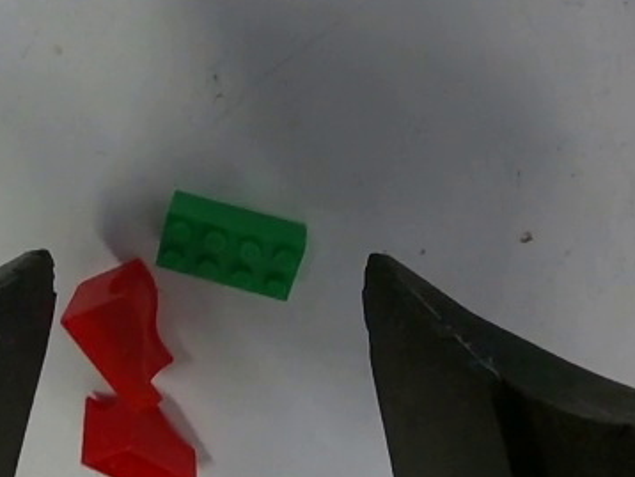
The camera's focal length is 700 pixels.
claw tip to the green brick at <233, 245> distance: 0.01 m
